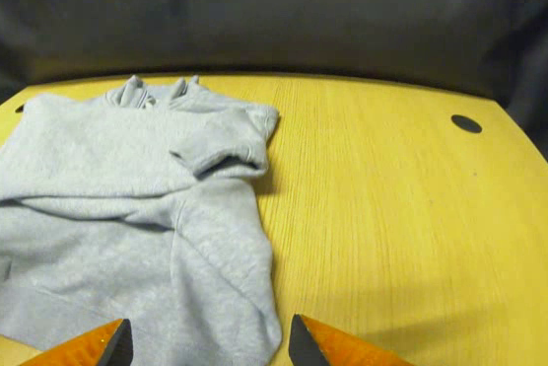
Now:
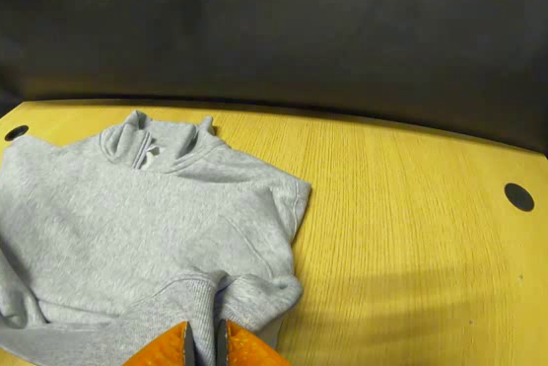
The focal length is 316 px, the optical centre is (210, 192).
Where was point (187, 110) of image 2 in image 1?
[175, 77]
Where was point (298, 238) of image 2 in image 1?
[270, 143]
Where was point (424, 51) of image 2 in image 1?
[366, 16]
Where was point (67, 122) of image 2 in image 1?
[73, 93]
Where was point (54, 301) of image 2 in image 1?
[71, 193]
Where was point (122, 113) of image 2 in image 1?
[121, 81]
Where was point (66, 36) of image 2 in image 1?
[74, 21]
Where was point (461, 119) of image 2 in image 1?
[409, 71]
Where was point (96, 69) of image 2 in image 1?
[98, 48]
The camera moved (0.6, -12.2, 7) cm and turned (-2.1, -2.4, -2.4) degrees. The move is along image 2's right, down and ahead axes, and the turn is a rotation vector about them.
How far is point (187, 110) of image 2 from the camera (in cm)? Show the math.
Match in image 1: (175, 77)
Lens distortion: too large to triangulate
Estimated depth ≈ 48.0 cm
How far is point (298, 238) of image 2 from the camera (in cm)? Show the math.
Match in image 1: (270, 143)
Lens distortion: too large to triangulate
Estimated depth ≈ 28.4 cm
